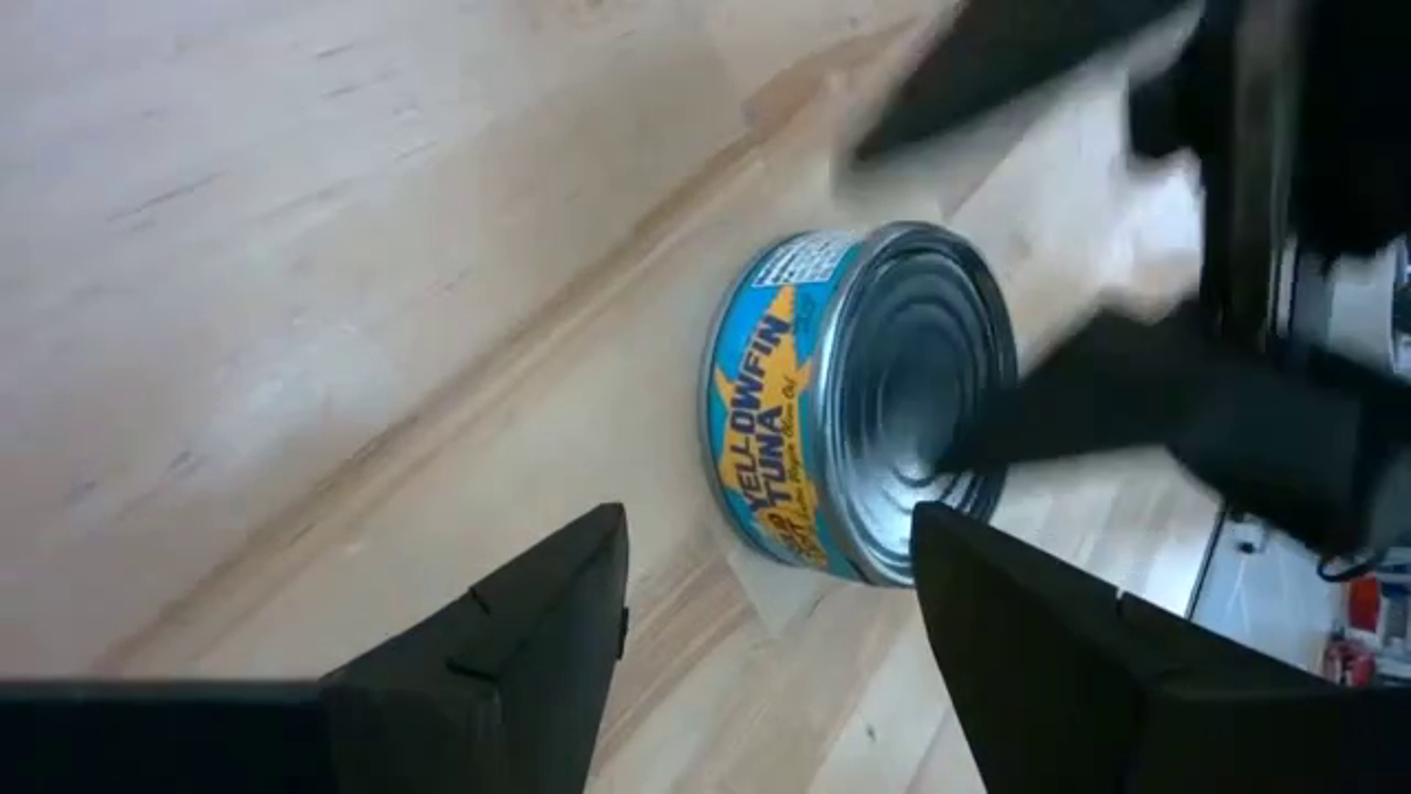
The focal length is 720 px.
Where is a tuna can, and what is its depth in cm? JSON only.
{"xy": [860, 351], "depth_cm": 13.4}
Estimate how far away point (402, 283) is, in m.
0.112
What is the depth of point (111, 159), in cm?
8.8
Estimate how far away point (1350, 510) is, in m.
0.146
